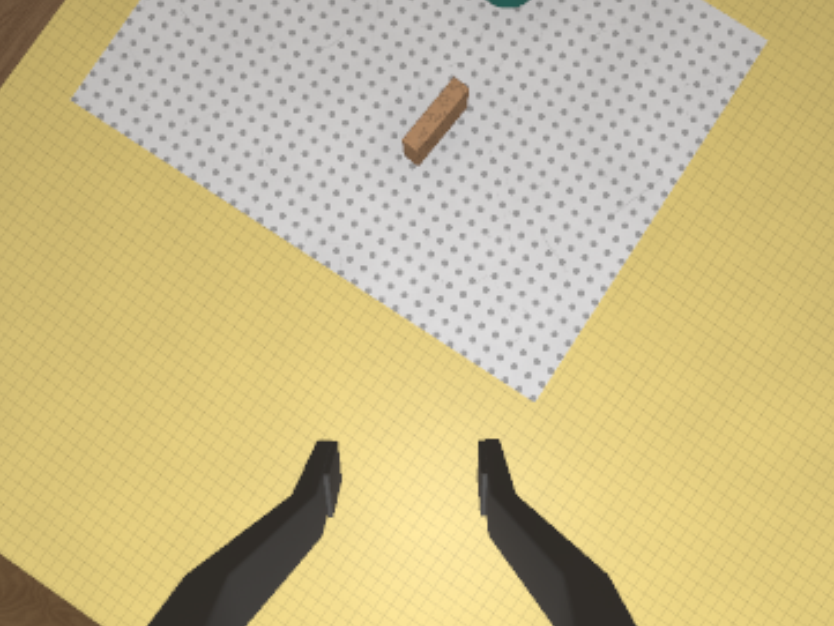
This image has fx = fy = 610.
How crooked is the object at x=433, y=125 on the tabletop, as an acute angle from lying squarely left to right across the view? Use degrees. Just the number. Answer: 51
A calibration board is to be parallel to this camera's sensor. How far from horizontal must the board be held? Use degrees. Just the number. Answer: 7
